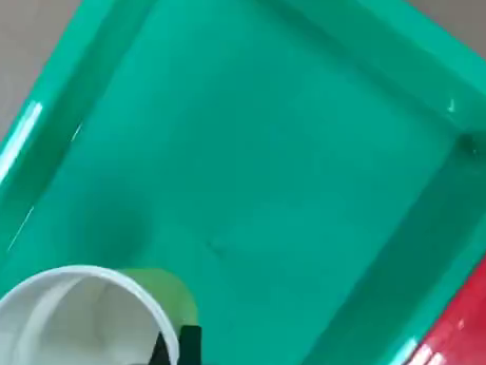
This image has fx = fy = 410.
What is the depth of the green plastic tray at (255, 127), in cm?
22.4
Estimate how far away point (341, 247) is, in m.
0.26
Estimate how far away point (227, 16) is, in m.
0.24
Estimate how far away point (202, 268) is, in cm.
25.8
